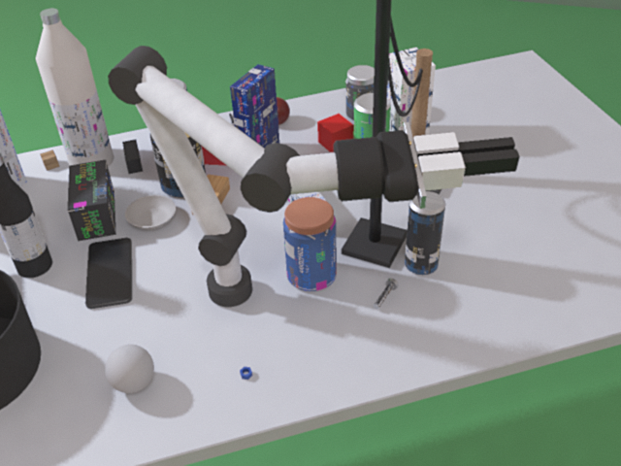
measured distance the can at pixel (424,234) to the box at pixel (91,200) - 55 cm
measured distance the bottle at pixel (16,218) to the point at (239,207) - 38 cm
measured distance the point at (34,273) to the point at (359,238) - 54 cm
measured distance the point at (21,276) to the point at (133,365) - 34 cm
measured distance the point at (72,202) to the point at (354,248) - 48 cm
